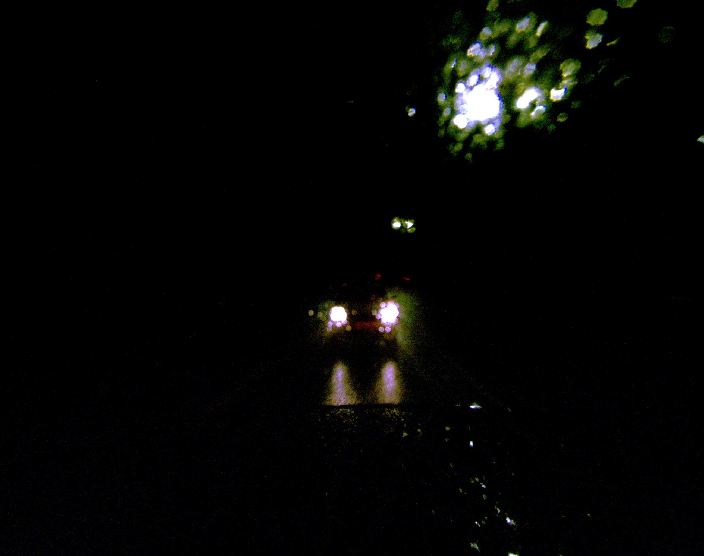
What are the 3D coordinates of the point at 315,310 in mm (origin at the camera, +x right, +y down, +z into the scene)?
(-1882, 1508, 12395)

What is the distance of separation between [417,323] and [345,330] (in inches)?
146

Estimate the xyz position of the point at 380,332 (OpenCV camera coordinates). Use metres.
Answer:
(0.59, 1.14, 5.41)

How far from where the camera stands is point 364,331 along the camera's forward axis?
537cm

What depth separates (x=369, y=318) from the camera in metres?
5.48

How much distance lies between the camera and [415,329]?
7507mm

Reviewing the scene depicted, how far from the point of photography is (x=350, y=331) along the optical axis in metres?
5.30

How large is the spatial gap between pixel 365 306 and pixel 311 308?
8.32 metres

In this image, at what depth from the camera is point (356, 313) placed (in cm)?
545

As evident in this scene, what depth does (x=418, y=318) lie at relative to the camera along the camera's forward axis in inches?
371

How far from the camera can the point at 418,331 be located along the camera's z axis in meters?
7.22

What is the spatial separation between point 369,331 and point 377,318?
431 mm

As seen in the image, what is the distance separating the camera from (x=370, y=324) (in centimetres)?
538

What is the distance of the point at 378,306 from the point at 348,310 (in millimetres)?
726

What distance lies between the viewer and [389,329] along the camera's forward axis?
5452 millimetres

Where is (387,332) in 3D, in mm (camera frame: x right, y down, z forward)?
(751, 1145, 5446)
